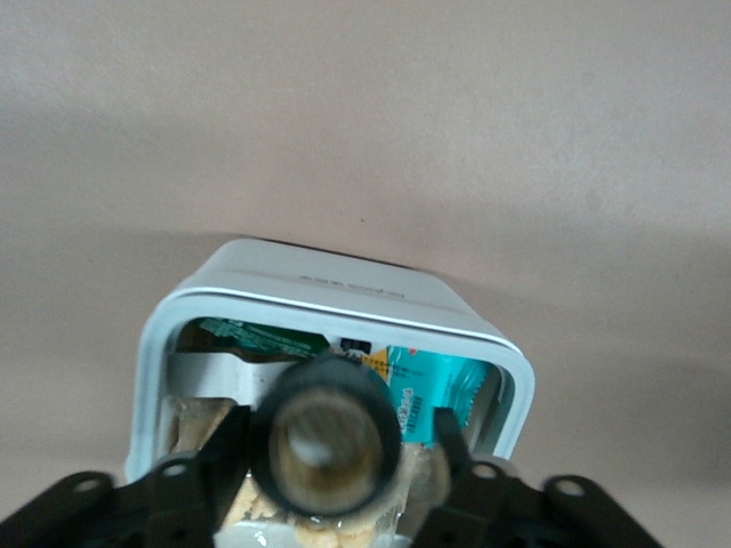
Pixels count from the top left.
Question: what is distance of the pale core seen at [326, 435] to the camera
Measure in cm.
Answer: About 14.5 centimetres.

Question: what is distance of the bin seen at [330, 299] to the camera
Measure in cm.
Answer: About 16.9 centimetres.

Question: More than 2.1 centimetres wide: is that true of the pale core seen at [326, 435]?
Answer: Yes.

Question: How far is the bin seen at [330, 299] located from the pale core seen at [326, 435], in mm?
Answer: About 50 millimetres.

